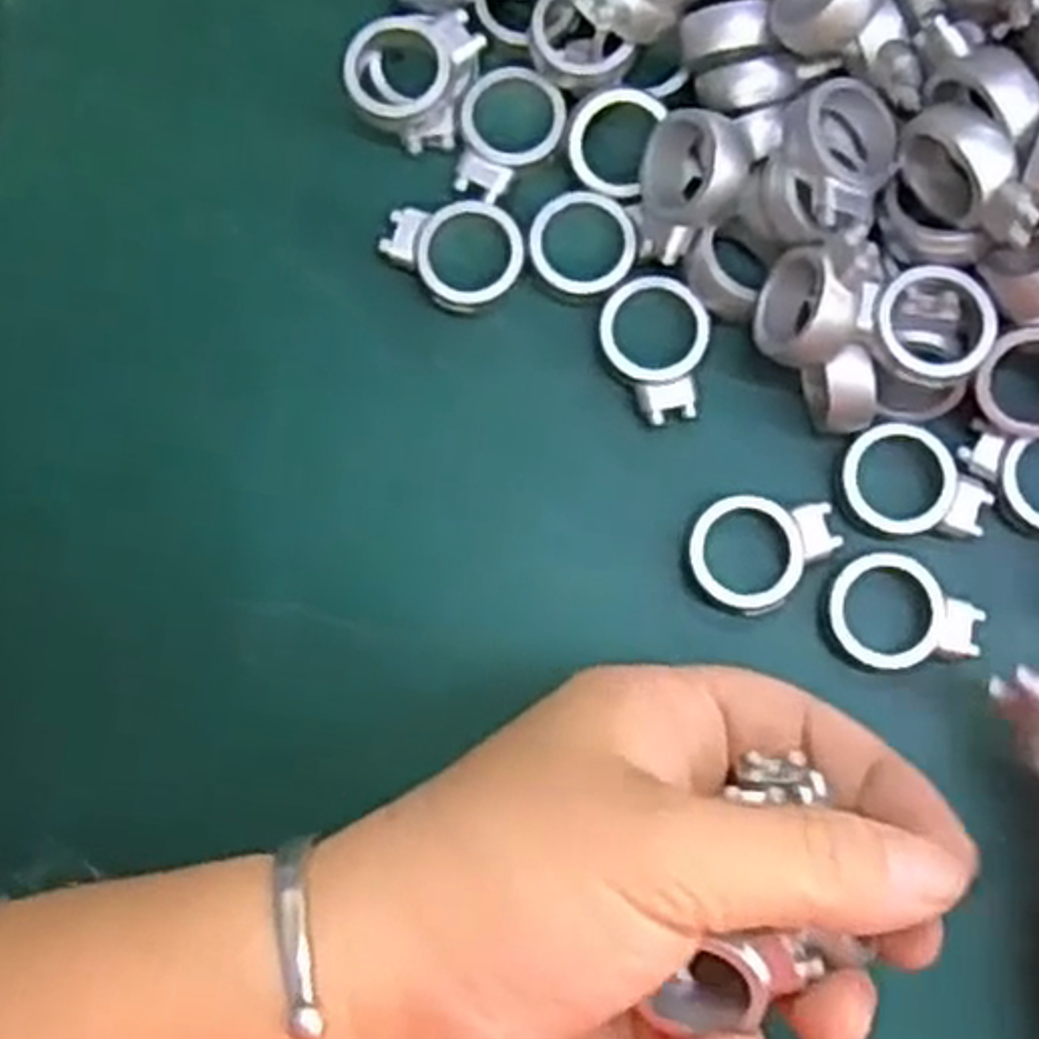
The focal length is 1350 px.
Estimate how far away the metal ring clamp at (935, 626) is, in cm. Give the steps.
Opposite edges: (824, 616), (985, 616)
Real size ≈ 3.6 cm
Apparent size = 985 − 824 = 161 px
Distance from the camera = focal length × real size / apparent size = 1350 × 3.6 / 161 = 30.2 cm
